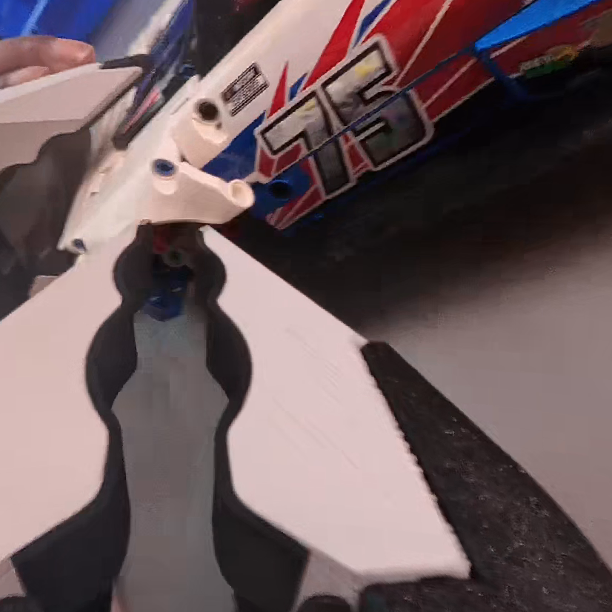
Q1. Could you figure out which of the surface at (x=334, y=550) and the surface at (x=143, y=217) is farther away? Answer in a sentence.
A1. The surface at (x=143, y=217) is farther.

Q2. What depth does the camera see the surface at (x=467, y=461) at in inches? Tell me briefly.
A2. Somewhere near 3.3 in.

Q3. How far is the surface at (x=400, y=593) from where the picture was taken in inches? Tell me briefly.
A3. Close to 2.6 in.

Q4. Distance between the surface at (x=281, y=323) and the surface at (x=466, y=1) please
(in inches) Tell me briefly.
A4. 2.4 in

